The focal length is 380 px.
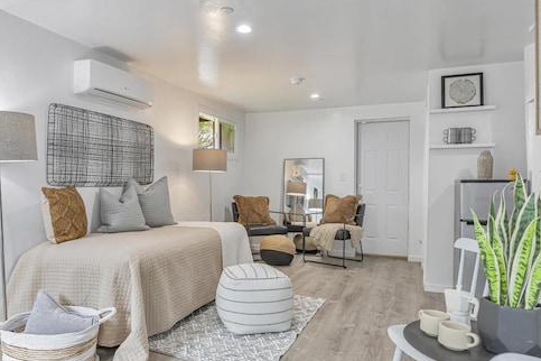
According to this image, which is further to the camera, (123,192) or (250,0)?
(123,192)

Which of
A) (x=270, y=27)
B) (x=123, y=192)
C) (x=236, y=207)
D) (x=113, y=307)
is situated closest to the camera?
(x=113, y=307)

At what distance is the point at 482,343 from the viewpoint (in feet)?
3.92

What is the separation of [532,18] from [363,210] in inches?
118

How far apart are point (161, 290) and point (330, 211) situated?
3.27 meters

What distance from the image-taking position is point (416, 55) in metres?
3.61

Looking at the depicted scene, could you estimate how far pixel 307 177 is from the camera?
239 inches

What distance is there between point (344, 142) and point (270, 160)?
122cm

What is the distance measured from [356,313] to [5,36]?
11.1 ft

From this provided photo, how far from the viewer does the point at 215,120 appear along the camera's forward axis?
554cm

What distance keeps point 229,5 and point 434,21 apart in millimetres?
1509

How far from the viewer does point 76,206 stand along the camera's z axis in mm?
2800

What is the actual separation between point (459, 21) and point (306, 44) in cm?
114

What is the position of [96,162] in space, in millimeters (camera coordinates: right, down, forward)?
(-1555, -166, 3308)

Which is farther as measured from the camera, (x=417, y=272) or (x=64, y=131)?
(x=417, y=272)

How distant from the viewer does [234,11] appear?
8.57 feet

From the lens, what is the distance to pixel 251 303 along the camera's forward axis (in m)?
2.67

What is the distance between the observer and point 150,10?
2578 mm

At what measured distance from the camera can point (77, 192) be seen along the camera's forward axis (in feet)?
9.78

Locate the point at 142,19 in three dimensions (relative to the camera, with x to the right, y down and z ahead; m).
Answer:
(-0.93, -1.17, 2.72)

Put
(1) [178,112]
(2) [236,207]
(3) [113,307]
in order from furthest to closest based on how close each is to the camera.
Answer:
(2) [236,207] > (1) [178,112] > (3) [113,307]

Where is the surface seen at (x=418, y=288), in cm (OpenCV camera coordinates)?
(153, 112, 407)

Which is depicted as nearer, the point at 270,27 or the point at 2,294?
the point at 2,294
